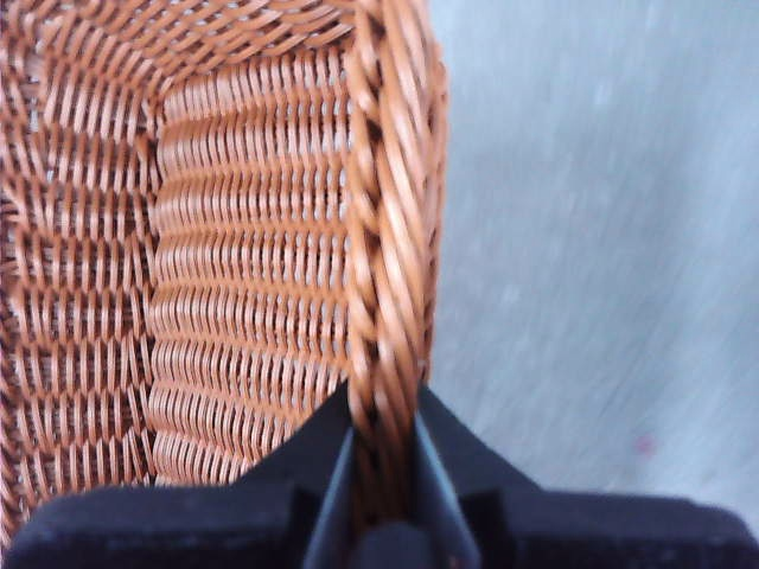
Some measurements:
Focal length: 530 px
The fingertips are 23 centimeters off the floor.
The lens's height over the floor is 37 centimeters.
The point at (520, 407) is 0 centimeters above the floor.
